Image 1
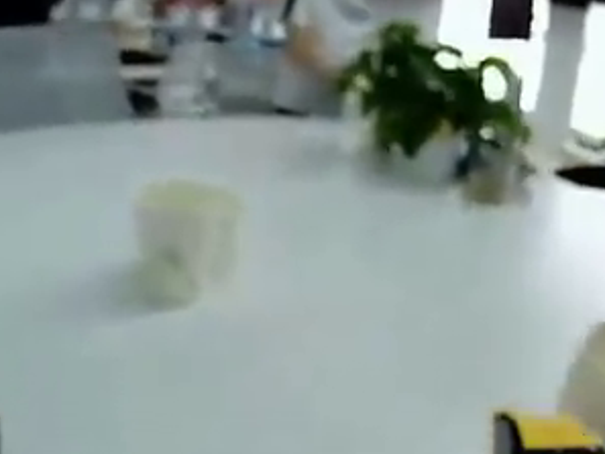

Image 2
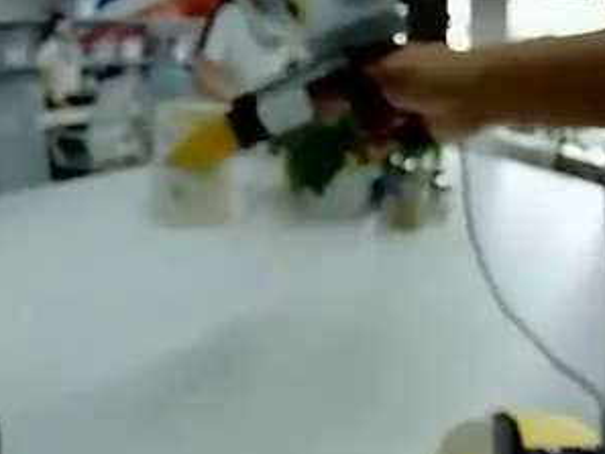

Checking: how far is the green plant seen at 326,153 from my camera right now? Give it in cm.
The green plant seen at 326,153 sits about 79.8 cm away.
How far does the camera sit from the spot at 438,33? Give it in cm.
It's about 189.1 cm away.
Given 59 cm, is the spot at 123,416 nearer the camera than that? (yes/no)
yes
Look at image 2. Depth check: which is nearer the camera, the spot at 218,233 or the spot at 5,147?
The spot at 218,233 is nearer the lens.
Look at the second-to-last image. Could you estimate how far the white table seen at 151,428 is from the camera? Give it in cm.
Depth: 21.0 cm.
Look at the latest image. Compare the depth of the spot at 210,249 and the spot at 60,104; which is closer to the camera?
the spot at 210,249
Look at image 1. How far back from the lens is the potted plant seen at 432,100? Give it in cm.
About 72.7 cm.
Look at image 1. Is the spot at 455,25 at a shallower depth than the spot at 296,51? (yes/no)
no
